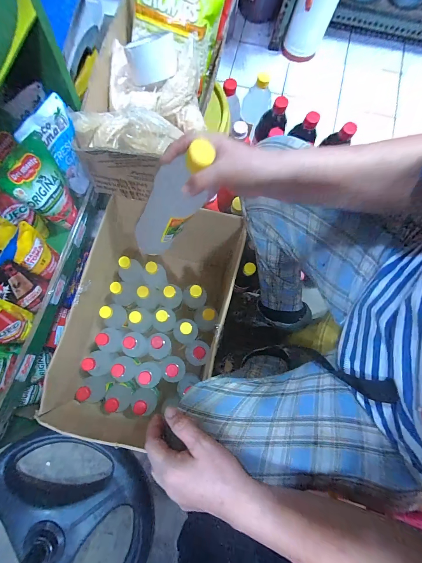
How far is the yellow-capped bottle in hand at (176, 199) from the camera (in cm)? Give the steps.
Edge pixels: (201, 138), (154, 255)
Actual span ≈ 21.1 cm
Span in the image = √((201 - 154)² + (255 - 138)²) = 126 px
Focal length ≈ 250 px
Distance from the camera = focal length · actual span / span in the image = 250 · 21.1 / 126 = 41.9 cm
